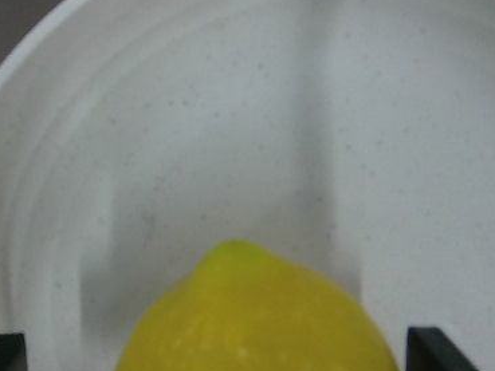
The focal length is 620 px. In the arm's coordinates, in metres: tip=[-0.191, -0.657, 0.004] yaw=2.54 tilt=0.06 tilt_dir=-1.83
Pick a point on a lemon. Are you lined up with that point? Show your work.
Lemon: pixel (264, 354)
Going straight down, the gripper lands at: (212, 343)
Error right in the picture: about 0.008 m
Error up in the picture: about 0.018 m
Picture right, in the arm's axes = (cos(yaw), sin(yaw)) = (cos(2.54), sin(2.54)) = (-0.824, 0.566)
Picture up, in the arm's axes = (-sin(yaw), cos(yaw)) = (-0.566, -0.824)
Move = error right * picture right + error up * picture up = 0.008 * (-0.824, 0.566) + 0.018 * (-0.566, -0.824) = (-0.017, -0.010) m
Goal = tip + move = (-0.191, -0.657) + (-0.017, -0.010) = (-0.208, -0.667) m
Distance to move = sqrt((-0.017)^2 + (-0.010)^2) = 0.01972 m
Lined up (within 0.02 m)? 0.01972 < 0.02, so yes
